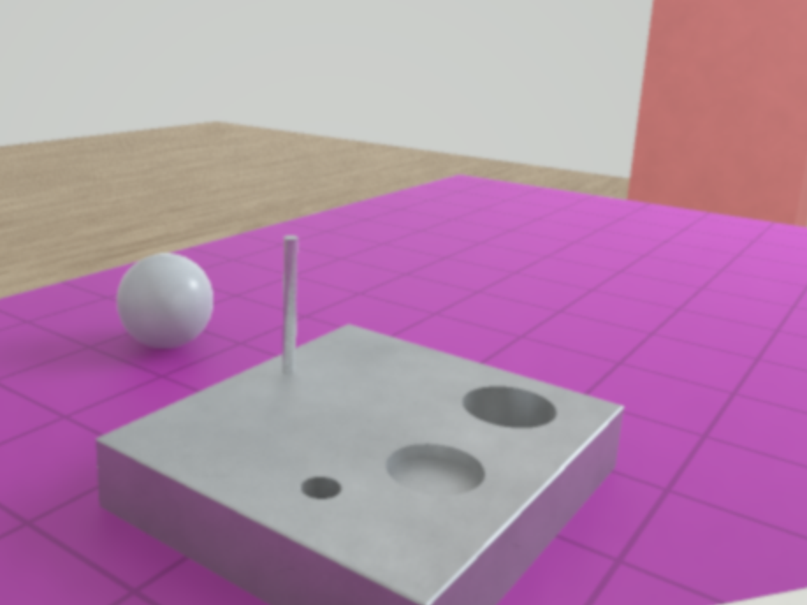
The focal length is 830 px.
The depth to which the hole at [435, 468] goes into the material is 0.5 cm.
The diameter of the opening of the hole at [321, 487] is 1.1 cm.
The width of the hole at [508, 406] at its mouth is 3.1 cm.
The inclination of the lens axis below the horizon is 19 deg.
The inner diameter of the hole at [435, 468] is 2.9 cm.
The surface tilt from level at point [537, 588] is 0 deg.
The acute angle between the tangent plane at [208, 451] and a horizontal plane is 0 deg.
